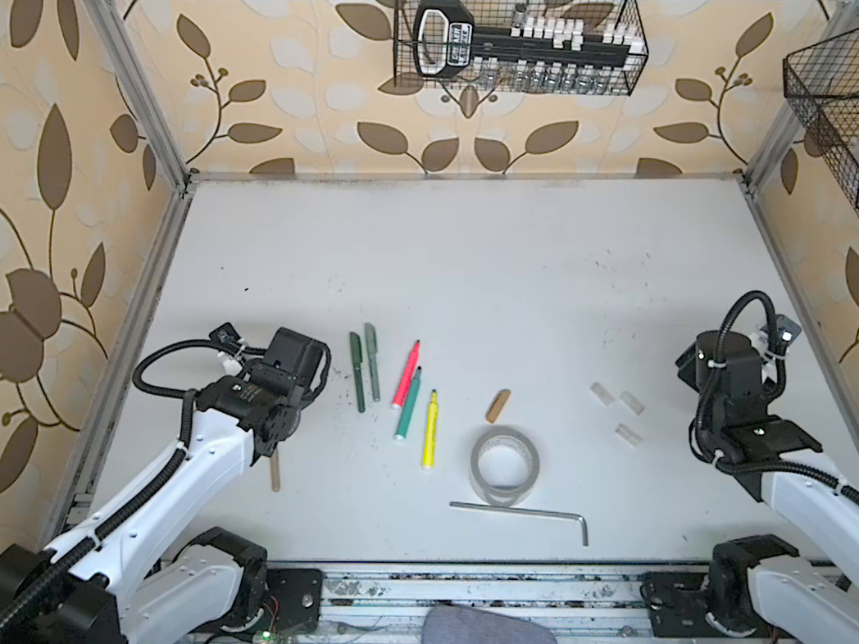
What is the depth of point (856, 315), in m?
0.97
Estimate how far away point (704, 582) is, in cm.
75.8
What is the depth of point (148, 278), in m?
1.14
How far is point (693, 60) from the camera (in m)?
1.05
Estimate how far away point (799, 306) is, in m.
1.08
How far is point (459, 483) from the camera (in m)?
0.85
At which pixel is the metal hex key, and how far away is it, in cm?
(525, 511), 82.3 cm
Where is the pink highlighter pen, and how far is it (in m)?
(401, 393), 0.924 m
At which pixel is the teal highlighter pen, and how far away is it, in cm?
(415, 387), 93.8 cm
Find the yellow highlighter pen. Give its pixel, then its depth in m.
(430, 432), 0.890 m
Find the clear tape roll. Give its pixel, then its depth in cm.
(506, 464), 86.3 cm
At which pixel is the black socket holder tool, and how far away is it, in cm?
(447, 43), 85.2 cm
